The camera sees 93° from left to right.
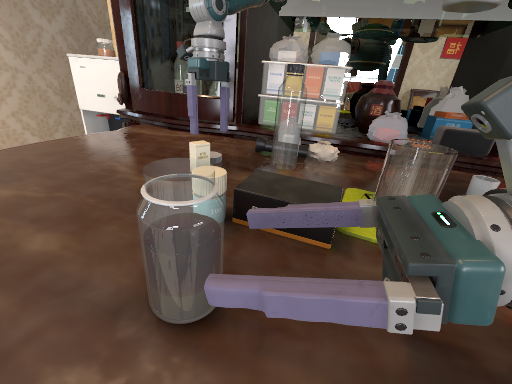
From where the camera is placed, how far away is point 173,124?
93.6 centimetres

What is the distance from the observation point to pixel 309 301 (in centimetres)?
12.3

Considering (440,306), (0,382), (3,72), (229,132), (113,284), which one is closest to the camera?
(440,306)

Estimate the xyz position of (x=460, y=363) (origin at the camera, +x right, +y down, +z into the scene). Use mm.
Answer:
(162, 136, 192)

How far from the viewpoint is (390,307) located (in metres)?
0.111

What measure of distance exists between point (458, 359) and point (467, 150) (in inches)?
31.68

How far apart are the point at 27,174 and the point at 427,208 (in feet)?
1.987

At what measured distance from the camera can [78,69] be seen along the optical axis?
1.158 meters

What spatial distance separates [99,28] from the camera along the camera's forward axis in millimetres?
2512

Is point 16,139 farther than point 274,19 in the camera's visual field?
Yes

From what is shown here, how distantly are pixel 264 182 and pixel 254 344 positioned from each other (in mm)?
212

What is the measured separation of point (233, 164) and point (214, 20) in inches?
11.42

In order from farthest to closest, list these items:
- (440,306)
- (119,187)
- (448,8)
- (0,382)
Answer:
(119,187), (448,8), (0,382), (440,306)

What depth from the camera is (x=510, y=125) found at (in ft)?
0.374

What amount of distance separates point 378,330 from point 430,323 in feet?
0.399

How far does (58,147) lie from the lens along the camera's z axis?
1.965 feet

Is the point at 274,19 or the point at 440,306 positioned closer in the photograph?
the point at 440,306

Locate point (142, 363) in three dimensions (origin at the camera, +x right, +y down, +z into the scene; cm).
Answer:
(-8.2, 12.3, 17.4)

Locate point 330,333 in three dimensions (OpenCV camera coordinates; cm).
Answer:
(6.4, 12.1, 20.6)

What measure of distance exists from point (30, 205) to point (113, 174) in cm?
14.4

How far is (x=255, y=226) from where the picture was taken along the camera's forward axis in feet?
0.749

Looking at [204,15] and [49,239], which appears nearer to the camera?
[49,239]

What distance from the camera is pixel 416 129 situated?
3.728 ft
